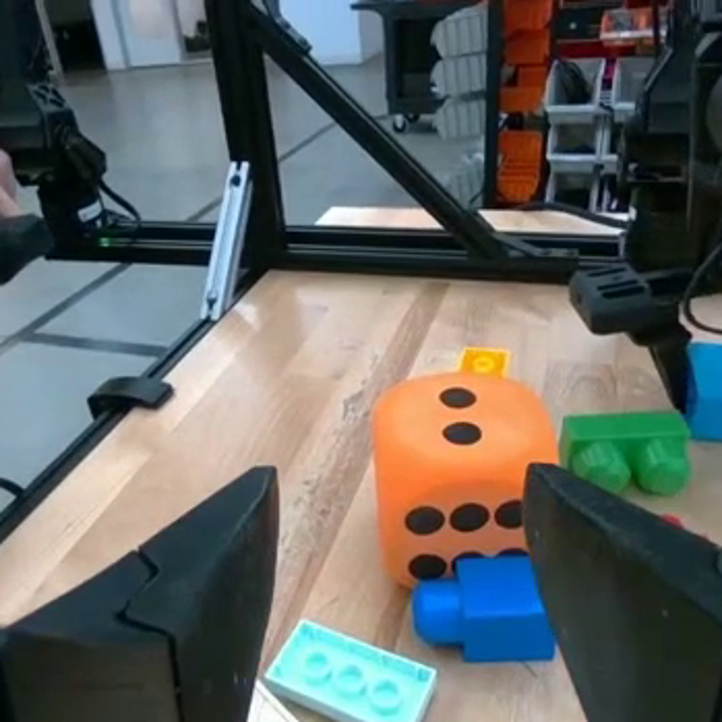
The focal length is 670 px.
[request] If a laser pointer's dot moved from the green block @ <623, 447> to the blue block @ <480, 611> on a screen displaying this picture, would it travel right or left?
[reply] left
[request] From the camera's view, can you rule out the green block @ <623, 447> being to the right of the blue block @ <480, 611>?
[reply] no
